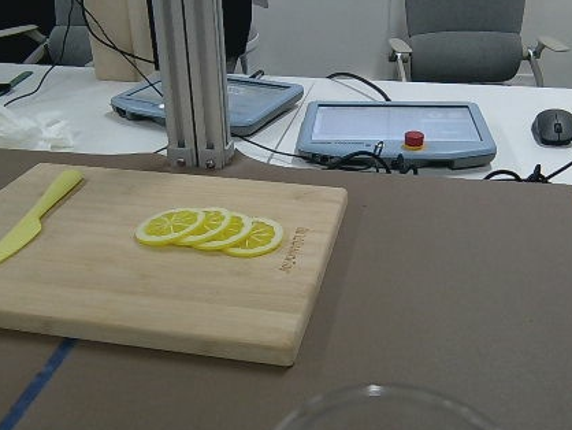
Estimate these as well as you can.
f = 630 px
Operator: How far from the camera would you say the point at (244, 89) is? Answer in a sentence.
Robot: It's about 1183mm away.
Operator: How far off is the point at (367, 203) from whoever took this picture? Tell me briefly.
Robot: Roughly 620mm.
Operator: If I'm looking through this camera, how far away is the point at (44, 206)? Tell me briefly.
Robot: 585mm, roughly.
Operator: In this picture, how far from the camera is the point at (538, 415)? Tell me briefly.
Robot: 376mm from the camera.
Operator: Please verify whether the lens is less than 2300mm from the point at (363, 95).
Robot: Yes.
